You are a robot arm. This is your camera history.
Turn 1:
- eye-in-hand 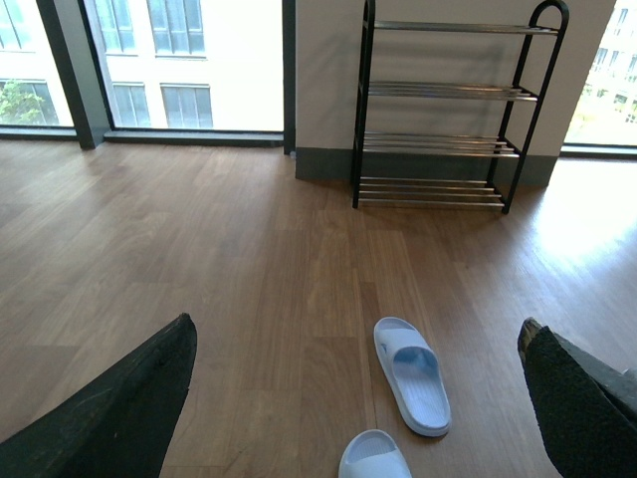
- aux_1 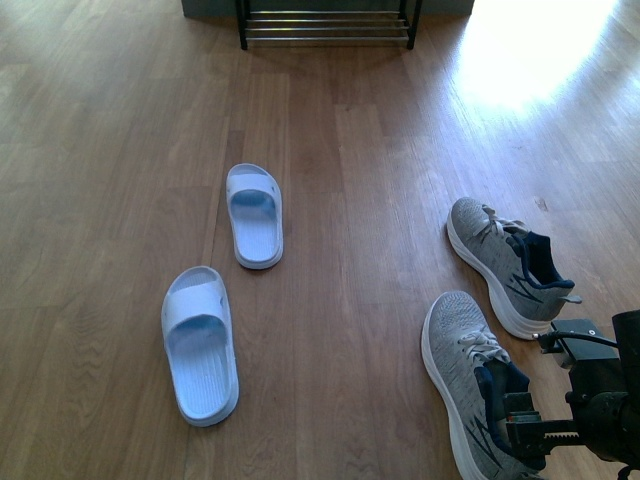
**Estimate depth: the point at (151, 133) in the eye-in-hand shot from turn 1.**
1.87 m

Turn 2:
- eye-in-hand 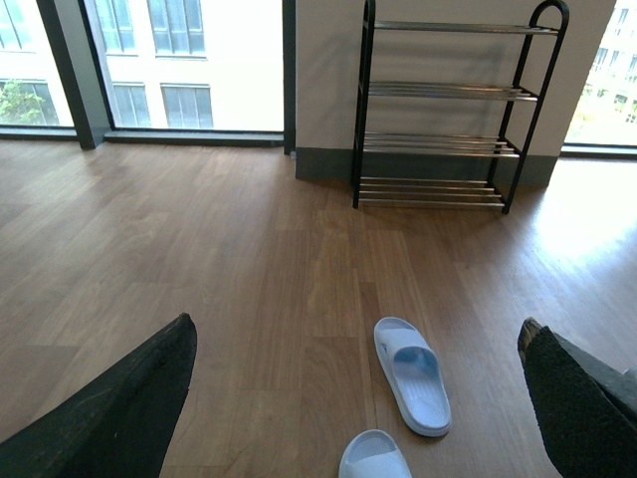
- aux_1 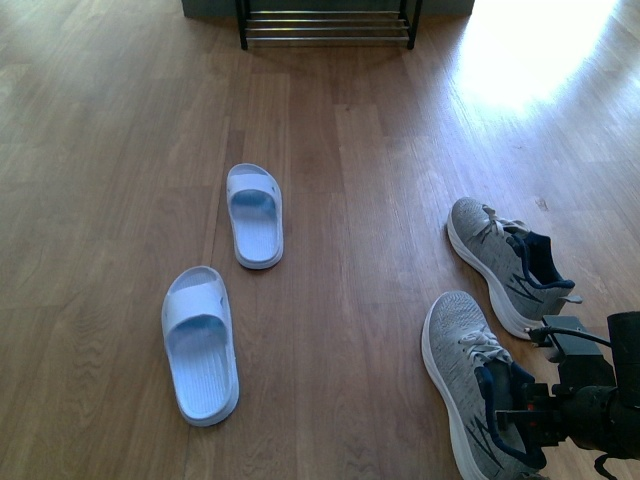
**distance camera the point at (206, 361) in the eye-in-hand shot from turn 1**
0.73 m

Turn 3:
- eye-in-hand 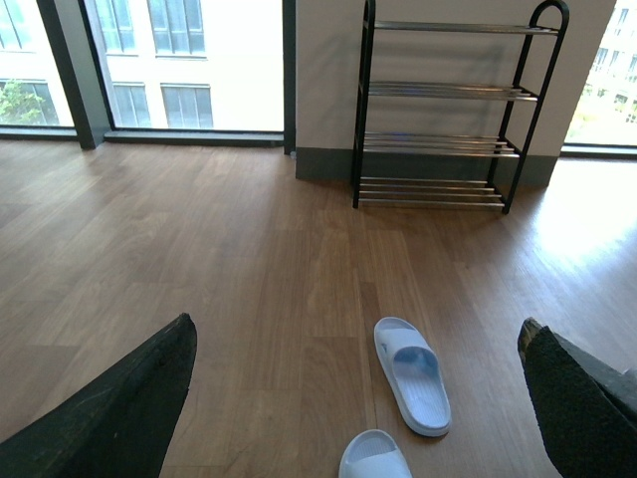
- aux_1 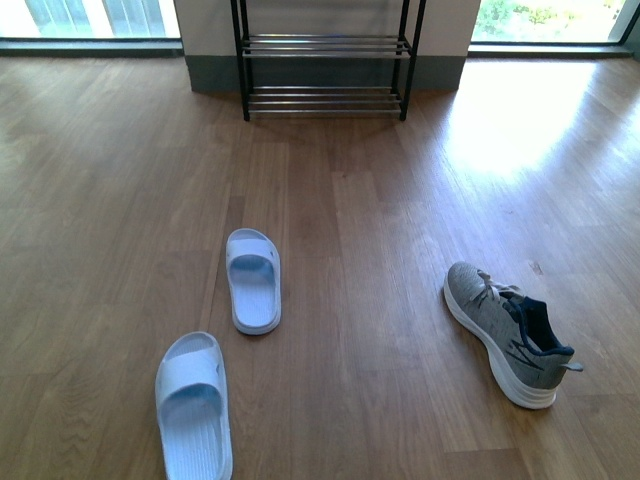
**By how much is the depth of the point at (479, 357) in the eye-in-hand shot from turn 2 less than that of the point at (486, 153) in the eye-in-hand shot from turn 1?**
0.59 m

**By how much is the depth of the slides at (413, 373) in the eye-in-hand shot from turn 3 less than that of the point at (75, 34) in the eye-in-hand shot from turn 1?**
0.89 m

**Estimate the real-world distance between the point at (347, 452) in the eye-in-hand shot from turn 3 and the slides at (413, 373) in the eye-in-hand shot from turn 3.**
0.19 m

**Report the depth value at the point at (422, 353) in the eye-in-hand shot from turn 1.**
0.71 m

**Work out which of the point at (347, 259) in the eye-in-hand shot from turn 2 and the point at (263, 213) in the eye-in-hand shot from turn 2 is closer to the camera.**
The point at (347, 259) in the eye-in-hand shot from turn 2

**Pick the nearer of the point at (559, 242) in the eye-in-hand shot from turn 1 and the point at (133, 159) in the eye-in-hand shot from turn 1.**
The point at (559, 242) in the eye-in-hand shot from turn 1

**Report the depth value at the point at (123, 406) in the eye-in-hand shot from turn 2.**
0.07 m

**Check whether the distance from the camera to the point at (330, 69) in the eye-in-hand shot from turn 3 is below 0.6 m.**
No

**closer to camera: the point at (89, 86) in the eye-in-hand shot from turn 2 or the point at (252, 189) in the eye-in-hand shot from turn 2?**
The point at (252, 189) in the eye-in-hand shot from turn 2

